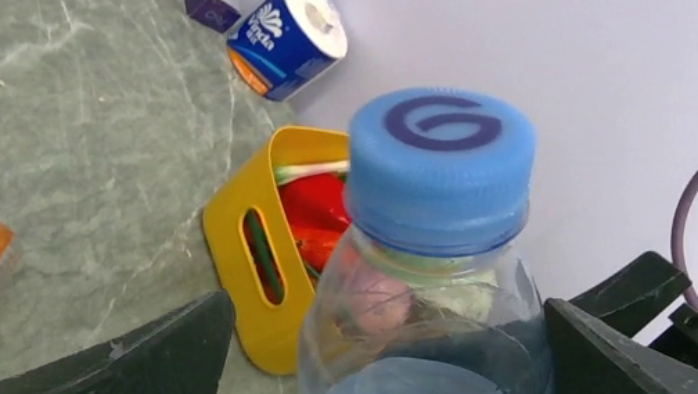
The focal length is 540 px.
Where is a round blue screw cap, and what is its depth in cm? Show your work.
Pixel: (441, 164)
Edges: (351, 164), (529, 181)
Size in the image = √((529 - 351)² + (181 - 164)²) = 179 px
Actual size ≈ 2.9 cm
Distance = focal length × actual size / size in the image = 540 × 2.9 / 179 = 8.7 cm
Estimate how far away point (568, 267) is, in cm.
65.4
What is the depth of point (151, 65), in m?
0.53
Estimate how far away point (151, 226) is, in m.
0.46
